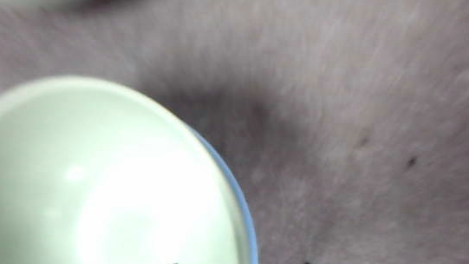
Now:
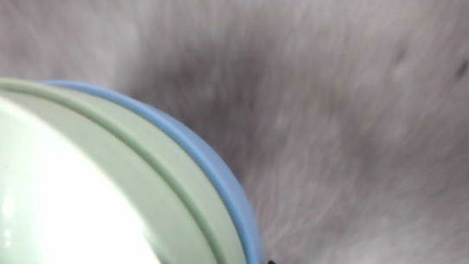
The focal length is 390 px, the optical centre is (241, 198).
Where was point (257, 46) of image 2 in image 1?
[246, 109]
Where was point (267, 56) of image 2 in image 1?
[252, 119]
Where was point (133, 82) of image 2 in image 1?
hidden
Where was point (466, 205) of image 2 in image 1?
out of view
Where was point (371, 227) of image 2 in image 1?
out of view
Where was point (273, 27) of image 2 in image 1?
[262, 96]
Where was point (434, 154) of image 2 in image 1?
[380, 227]
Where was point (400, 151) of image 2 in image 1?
[353, 220]
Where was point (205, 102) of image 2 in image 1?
hidden
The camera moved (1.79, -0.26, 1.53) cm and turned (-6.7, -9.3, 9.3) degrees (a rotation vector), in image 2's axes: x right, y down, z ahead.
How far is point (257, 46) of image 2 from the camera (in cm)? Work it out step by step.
In image 1: (246, 109)
Lens distortion: small
With the camera's turn undone = (246, 109) rotated by (6.7, 9.3, -9.3) degrees = (292, 53)
Parallax in x = 292 - 257 = 35 px
Pixels from centre = 292 - 241 = 51 px
Depth = (focal length · move right - pixels from centre · move ahead) / parallax = (390 · 1.79 - 51 · 1.53) / 35 = (698.1 - 78.03) / 35 = 620.07 / 35 = 17.7 cm
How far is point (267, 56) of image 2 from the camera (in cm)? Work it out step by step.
In image 1: (252, 119)
Lens distortion: small
With the camera's turn undone = (252, 119) rotated by (6.7, 9.3, -9.3) degrees = (300, 63)
Parallax in x = 300 - 267 = 33 px
Pixels from centre = 300 - 241 = 59 px
Depth = (focal length · move right - pixels from centre · move ahead) / parallax = (390 · 1.79 - 59 · 1.53) / 33 = (698.1 - 90.27) / 33 = 607.83 / 33 = 18.4 cm
